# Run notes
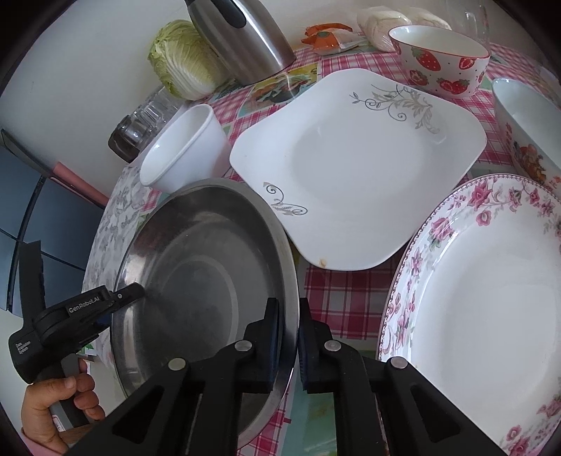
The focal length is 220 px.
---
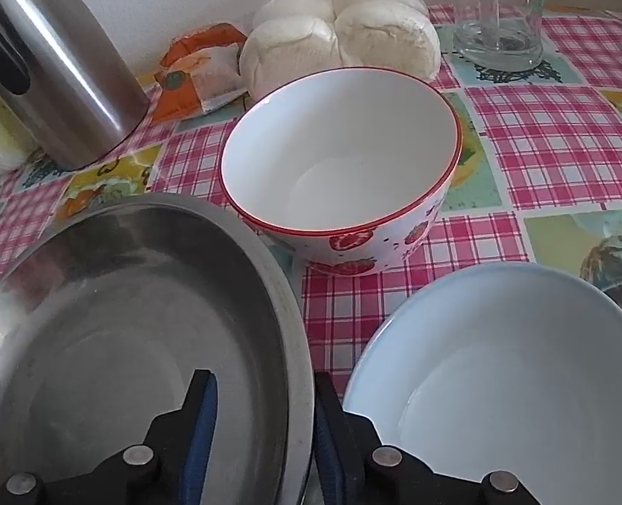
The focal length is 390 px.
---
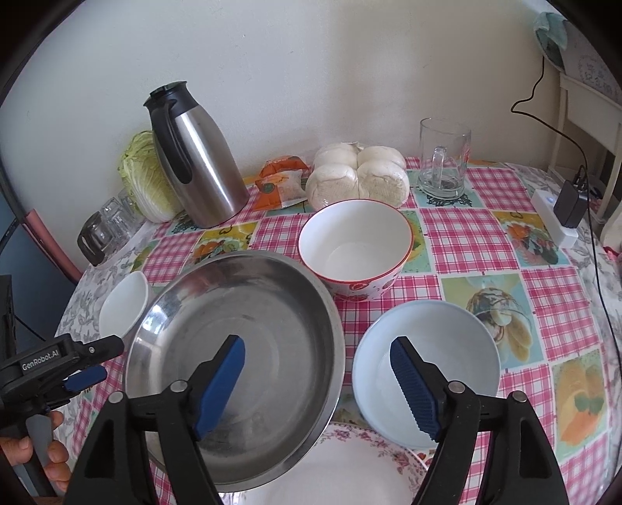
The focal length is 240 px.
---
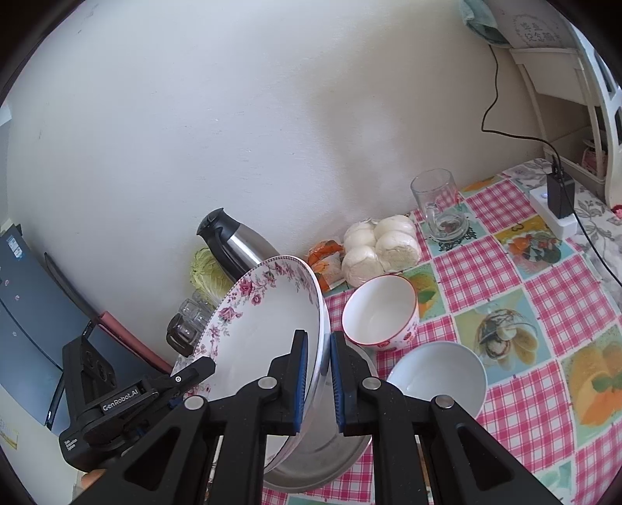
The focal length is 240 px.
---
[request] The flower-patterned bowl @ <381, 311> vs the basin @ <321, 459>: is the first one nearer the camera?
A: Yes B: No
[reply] B
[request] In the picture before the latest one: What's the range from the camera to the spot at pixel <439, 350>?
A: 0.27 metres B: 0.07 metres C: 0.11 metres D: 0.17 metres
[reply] D
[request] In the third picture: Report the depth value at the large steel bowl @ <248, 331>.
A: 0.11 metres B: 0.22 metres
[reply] B
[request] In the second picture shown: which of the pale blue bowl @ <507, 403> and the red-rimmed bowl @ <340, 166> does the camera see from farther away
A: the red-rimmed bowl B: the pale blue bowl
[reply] A
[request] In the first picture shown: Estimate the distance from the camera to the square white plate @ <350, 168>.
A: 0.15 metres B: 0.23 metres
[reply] A
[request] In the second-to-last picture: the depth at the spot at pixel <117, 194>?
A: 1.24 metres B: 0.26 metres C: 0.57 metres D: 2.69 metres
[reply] C
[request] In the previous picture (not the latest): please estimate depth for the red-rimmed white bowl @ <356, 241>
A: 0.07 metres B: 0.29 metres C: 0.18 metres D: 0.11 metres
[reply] B
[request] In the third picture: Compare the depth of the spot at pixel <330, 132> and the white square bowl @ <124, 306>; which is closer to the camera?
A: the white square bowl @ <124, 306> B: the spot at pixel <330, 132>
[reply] A
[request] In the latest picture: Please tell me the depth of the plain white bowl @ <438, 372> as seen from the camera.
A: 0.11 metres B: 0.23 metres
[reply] B
